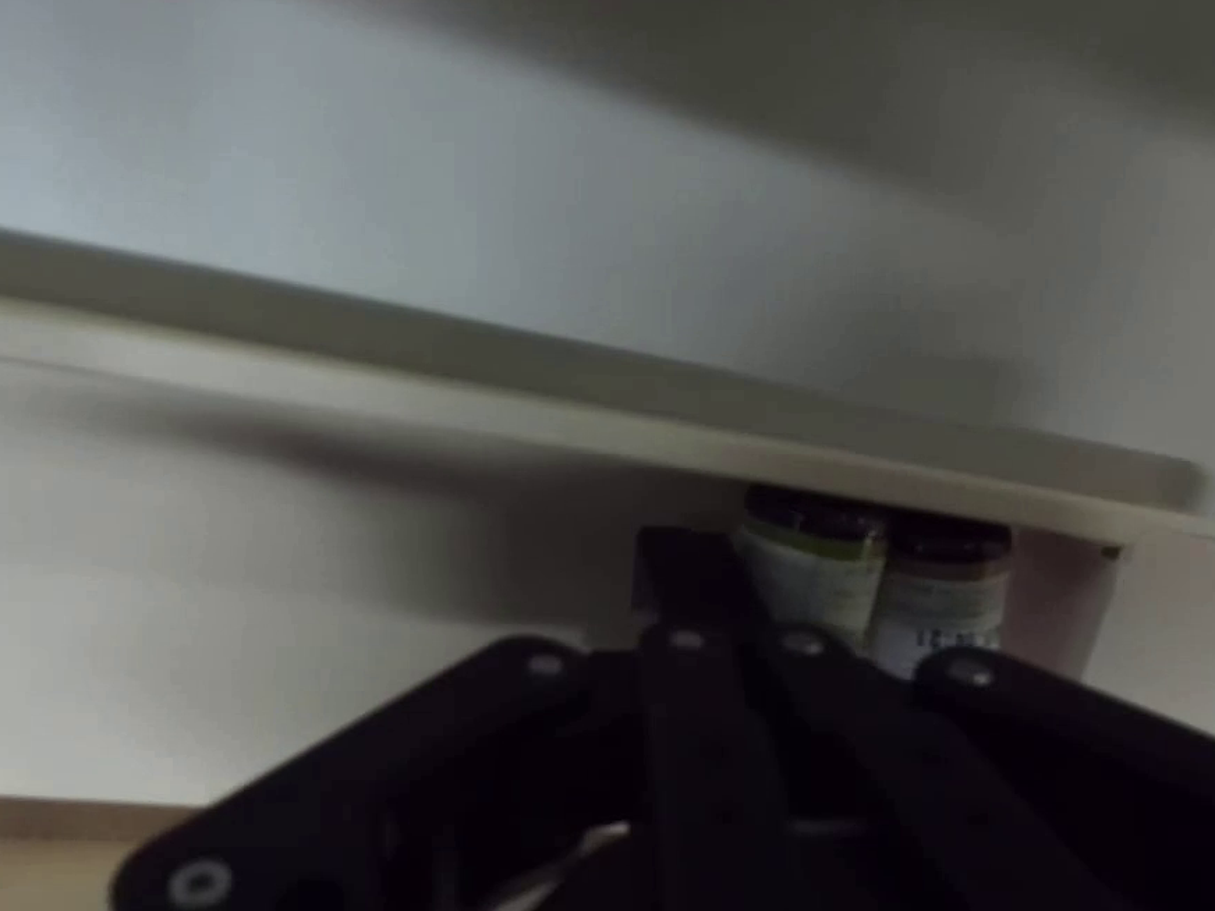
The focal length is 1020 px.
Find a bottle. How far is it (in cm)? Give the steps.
Position in the image: (811, 539)
Edge pixels: (736, 545), (878, 581)
Apparent size = √((878 − 736)² + (581 − 545)²) = 146 px
Physical size ≈ 2.3 cm
Distance = focal length × physical size ÷ apparent size = 1020 × 2.3 ÷ 146 = 16.1 cm
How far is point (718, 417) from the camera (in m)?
0.171
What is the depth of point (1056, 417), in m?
0.194
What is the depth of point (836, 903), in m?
0.086
